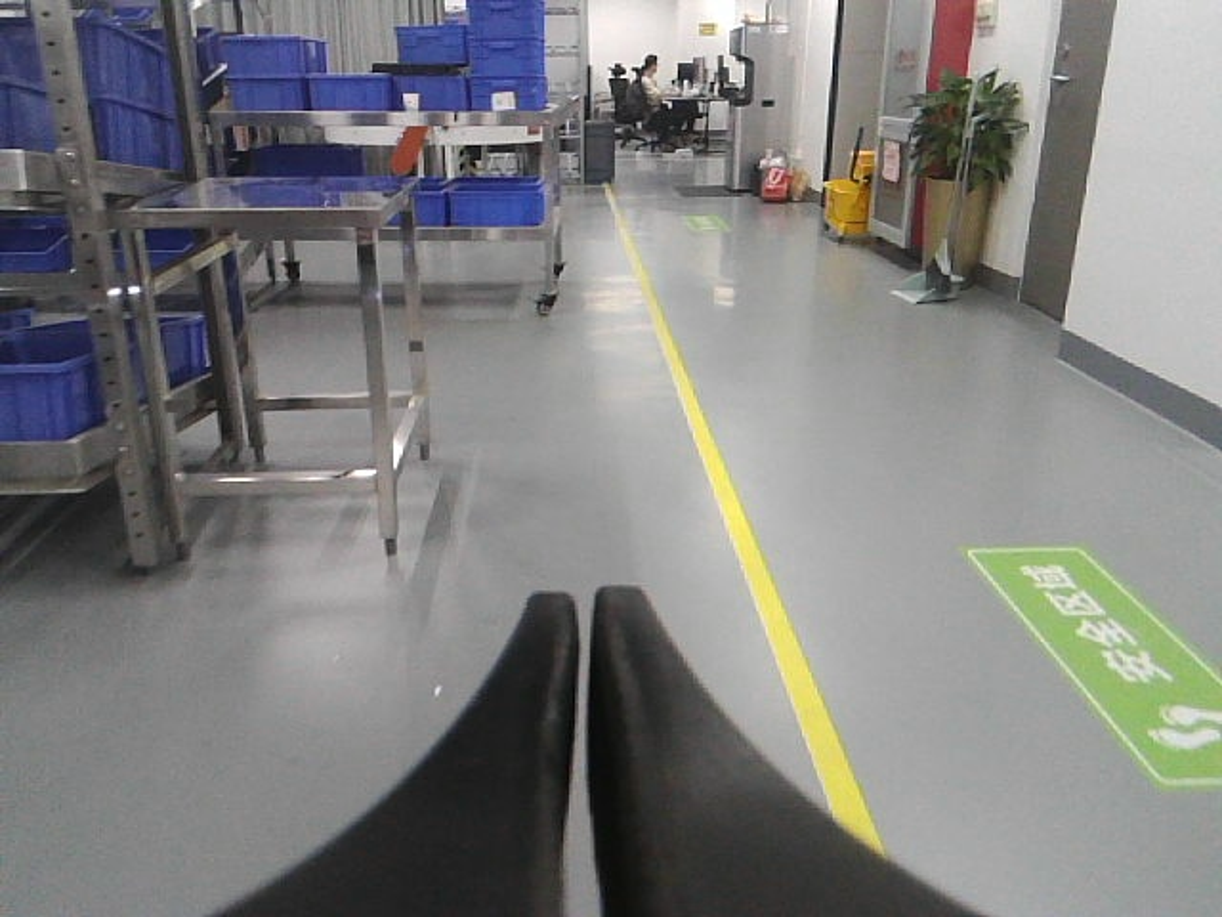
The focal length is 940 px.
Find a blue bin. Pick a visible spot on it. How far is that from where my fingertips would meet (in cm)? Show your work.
Where the fingertips would meet: pixel (597, 654), depth: about 12.0 cm
Blue bin: pixel (333, 90), depth: about 403.0 cm
Forward = object depth - fingertip depth = 403.0 - 12.0 = 391.0 cm
Right of the fingertips: about -111.3 cm
Down from the fingertips: about -142.1 cm
Distance = sqrt(forward^2 + right^2 + down^2) = sqrt(391.0^2 + (-111.3)^2 + (-142.1)^2) = 430.7 cm
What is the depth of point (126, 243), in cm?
186.5
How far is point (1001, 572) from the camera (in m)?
2.05
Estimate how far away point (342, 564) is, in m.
2.07
